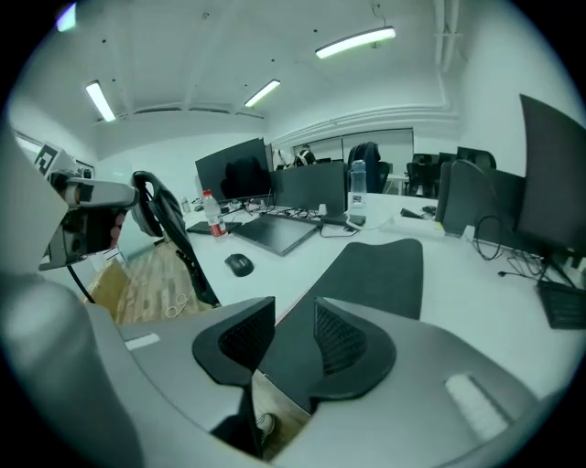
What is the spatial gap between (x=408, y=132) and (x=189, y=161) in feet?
17.297

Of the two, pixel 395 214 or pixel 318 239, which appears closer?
pixel 318 239

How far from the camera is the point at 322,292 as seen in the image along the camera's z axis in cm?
26.4

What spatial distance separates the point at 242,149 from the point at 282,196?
38.7cm

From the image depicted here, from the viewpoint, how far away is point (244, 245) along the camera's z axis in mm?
502

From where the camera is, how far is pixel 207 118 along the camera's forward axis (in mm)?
2888

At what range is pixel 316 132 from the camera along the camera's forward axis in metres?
3.245

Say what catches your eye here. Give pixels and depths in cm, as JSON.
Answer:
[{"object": "mat", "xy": [374, 274], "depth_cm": 28.3}]

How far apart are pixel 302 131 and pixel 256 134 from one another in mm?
1795

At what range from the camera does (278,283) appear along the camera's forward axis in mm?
309

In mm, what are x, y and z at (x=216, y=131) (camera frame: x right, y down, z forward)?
(-2285, -2900, 3168)

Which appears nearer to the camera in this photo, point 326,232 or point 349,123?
point 326,232

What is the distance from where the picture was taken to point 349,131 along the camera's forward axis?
111.92 inches

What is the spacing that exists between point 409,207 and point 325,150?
3.743 m

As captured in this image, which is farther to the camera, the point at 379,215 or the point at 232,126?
the point at 232,126

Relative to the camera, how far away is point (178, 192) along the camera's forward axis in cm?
281.2

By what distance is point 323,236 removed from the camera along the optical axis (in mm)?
487

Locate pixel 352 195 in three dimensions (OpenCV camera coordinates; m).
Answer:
(0.304, -0.191, 0.696)
